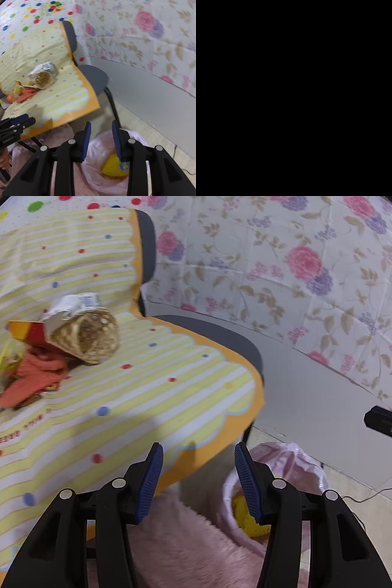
I'd like to know which is nearer the camera: the point at (82,57) or the small blue printed label at (124,166).
the small blue printed label at (124,166)
I'd like to know which is nearer the camera: the point at (46,72) or the point at (77,49).
the point at (46,72)
I'd like to know which is nearer the camera: the point at (147,155) or the point at (165,94).
the point at (147,155)
I'd like to know which is nearer the camera: the point at (53,39) or the point at (35,124).
the point at (35,124)
What is the distance between the small blue printed label at (124,166) and the point at (35,124), measured point to point? (Unit: centimeters) Roughly is fine.
roughly 39 cm
The point at (82,57) to the point at (147,155), how far? (Unit: centimeters) Roughly is fine.
roughly 93 cm
